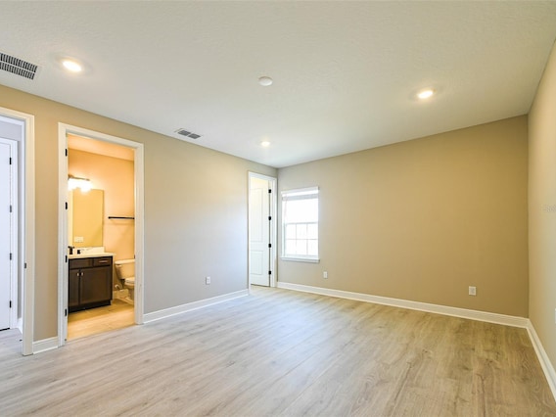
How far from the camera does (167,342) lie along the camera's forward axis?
125 inches

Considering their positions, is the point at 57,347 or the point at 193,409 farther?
the point at 57,347

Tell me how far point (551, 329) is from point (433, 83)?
2.40 meters

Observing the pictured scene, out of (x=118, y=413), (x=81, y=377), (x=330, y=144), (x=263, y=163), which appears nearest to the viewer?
(x=118, y=413)

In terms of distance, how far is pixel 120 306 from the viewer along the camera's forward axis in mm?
4609

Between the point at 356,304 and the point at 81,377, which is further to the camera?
the point at 356,304

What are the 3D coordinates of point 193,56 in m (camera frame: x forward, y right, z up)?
(2.32, -0.70, 1.24)

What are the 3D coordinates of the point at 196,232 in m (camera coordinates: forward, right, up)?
(4.60, -1.33, -0.39)

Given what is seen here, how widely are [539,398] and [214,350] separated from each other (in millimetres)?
2706

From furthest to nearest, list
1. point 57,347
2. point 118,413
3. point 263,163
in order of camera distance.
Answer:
1. point 263,163
2. point 57,347
3. point 118,413

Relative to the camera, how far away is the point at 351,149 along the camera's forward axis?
16.8ft

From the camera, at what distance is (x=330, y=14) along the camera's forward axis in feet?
6.26

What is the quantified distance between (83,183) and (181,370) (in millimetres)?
3813

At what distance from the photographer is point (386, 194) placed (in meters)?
4.93

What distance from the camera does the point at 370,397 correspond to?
7.23ft

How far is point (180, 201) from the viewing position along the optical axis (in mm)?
4380

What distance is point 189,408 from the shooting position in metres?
2.02

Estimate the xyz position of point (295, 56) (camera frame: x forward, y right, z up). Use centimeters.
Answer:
(235, 13, 124)

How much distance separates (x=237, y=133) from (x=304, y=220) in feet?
8.44

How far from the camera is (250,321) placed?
393 centimetres

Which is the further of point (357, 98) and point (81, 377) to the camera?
point (357, 98)

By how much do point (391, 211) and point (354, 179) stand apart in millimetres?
867

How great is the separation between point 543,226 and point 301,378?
2676 mm
